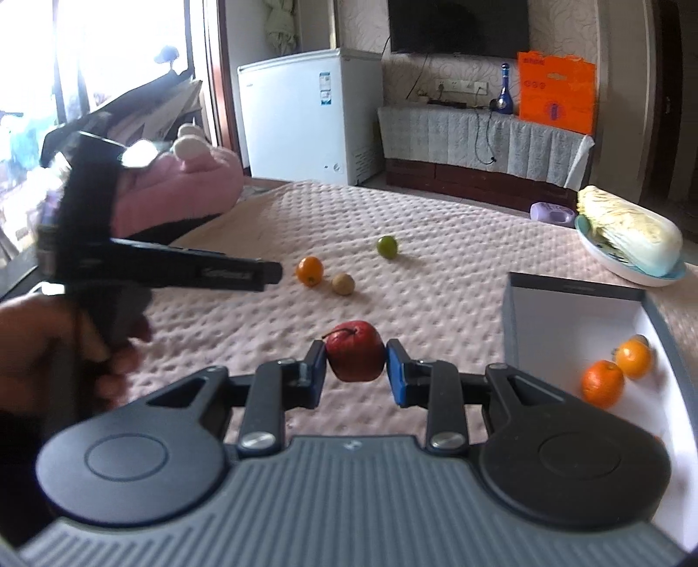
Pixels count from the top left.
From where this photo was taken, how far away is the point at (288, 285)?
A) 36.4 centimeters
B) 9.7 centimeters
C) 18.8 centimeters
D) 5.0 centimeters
A

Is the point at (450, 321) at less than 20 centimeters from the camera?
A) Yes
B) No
B

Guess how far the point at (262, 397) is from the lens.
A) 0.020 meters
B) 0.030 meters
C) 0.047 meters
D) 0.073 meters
D

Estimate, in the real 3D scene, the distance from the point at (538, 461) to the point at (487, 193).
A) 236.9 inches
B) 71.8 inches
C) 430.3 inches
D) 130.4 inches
B

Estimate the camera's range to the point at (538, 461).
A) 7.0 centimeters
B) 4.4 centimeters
B

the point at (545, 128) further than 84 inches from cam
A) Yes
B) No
B

